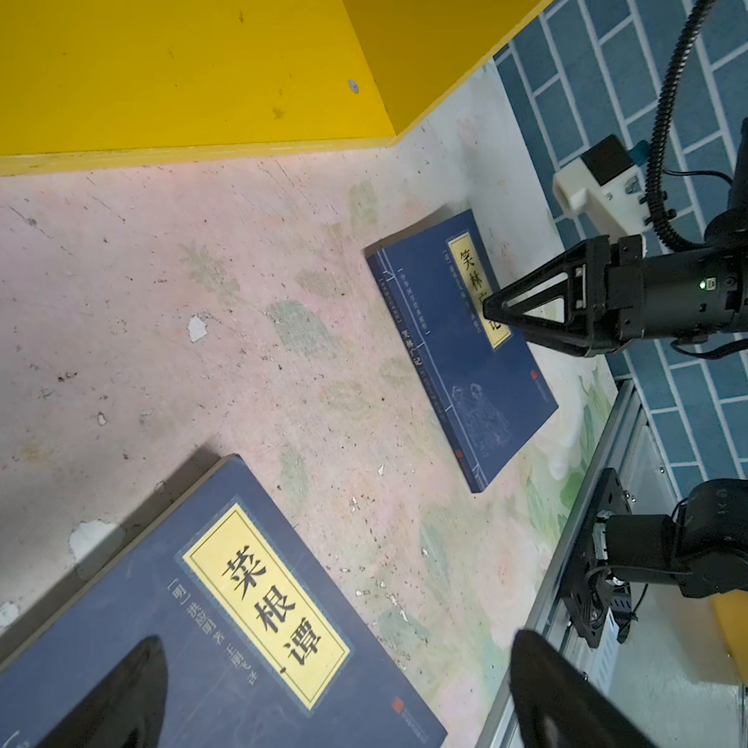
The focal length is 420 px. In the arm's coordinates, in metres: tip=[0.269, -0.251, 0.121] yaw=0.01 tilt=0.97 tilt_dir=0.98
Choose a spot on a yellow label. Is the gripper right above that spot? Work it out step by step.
Yellow label: at (235, 562)
Spot straight below the gripper: (174, 605)
Offset right in the picture ≈ 0.024 m
Offset up in the picture ≈ 0.014 m
Picture right, in the arm's axes = (cos(yaw), sin(yaw)) = (cos(0.01), sin(0.01)) = (1.000, 0.010)
Picture up, in the arm's axes = (-sin(yaw), cos(yaw)) = (-0.010, 1.000)
Move = offset right * picture right + offset up * picture up = 0.024 * (1.000, 0.010) + 0.014 * (-0.010, 1.000) = (0.024, 0.014) m
Goal = tip + move = (0.269, -0.251) + (0.024, 0.014) = (0.293, -0.237) m
Length of the move = sqrt(0.024^2 + 0.014^2) = 0.028 m
Lined up (within 0.02 m)? 0.028 >= 0.02, so no
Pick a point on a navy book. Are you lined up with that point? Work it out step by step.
Navy book: at (472, 356)
Spot straight below the gripper: (174, 605)
Offset right in the picture ≈ 0.221 m
Offset up in the picture ≈ 0.154 m
Picture right, in the arm's axes = (cos(yaw), sin(yaw)) = (cos(0.01), sin(0.01)) = (1.000, 0.010)
Picture up, in the arm's axes = (-sin(yaw), cos(yaw)) = (-0.010, 1.000)
Move = offset right * picture right + offset up * picture up = 0.221 * (1.000, 0.010) + 0.154 * (-0.010, 1.000) = (0.219, 0.156) m
Goal = tip + move = (0.269, -0.251) + (0.219, 0.156) = (0.488, -0.095) m
Length of the move = sqrt(0.219^2 + 0.156^2) = 0.269 m
Lined up (within 0.02 m)? 0.269 >= 0.02, so no
